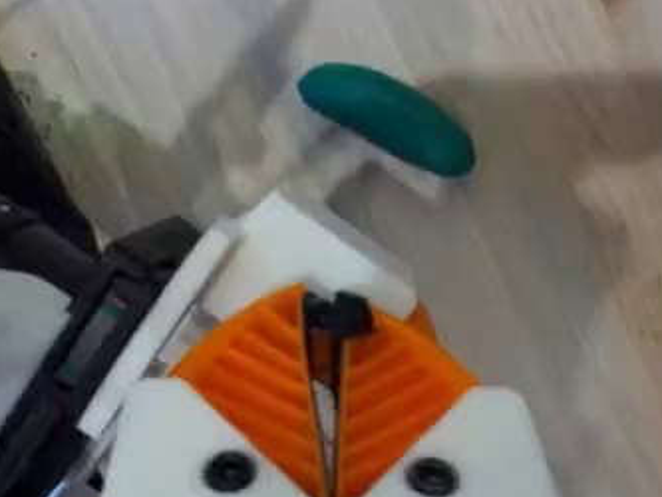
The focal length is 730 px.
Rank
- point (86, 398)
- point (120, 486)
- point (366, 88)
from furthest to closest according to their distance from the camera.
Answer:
point (366, 88), point (86, 398), point (120, 486)

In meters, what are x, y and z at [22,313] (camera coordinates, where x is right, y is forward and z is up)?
(-0.083, 0.194, -0.017)

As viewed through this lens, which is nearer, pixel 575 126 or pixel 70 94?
pixel 575 126

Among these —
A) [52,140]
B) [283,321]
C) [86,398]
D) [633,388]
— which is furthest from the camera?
[52,140]

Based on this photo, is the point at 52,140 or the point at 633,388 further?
the point at 52,140

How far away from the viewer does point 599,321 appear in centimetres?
36.6

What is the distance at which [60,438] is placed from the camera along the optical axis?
0.21m

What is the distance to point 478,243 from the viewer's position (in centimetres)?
37.0

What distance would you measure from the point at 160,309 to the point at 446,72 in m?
0.21

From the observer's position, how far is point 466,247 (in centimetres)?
37.1

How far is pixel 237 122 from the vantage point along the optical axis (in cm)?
38.0

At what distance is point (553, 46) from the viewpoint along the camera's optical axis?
346 mm

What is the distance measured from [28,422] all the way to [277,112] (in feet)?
0.71

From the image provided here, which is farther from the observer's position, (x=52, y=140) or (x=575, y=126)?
(x=52, y=140)

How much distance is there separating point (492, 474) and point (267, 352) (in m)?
0.06

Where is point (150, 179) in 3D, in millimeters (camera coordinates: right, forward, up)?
(-98, 395, 37)

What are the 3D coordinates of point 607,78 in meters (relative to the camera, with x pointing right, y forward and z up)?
(0.128, 0.344, 0.079)

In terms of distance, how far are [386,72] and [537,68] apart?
7.1cm

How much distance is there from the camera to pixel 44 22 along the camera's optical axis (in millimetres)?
389

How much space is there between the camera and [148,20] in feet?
1.24

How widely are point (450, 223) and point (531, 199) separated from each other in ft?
0.14

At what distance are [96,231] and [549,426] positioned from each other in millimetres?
269

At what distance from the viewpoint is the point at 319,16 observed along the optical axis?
362 mm
